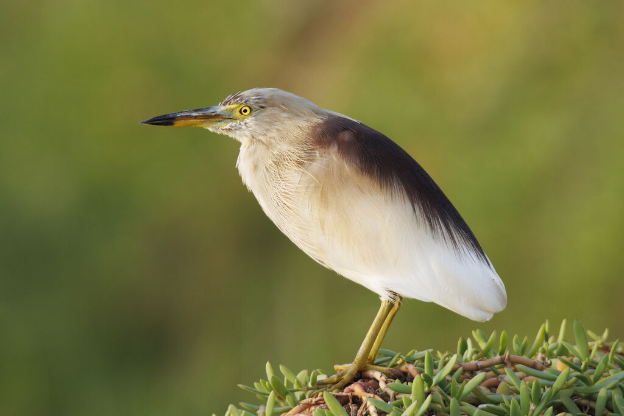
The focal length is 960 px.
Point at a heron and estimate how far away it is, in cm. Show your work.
Position in the image: (354, 208)
Edges: (224, 100), (486, 320)
Size in the image = sqrt((486 - 224)^2 + (320 - 100)^2) = 342 px
Real size ≈ 27.5 cm
Depth = focal length * real size / size in the image = 960 * 27.5 / 342 = 77.2 cm
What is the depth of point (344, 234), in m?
0.761
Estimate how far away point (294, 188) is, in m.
0.773
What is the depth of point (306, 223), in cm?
77.0
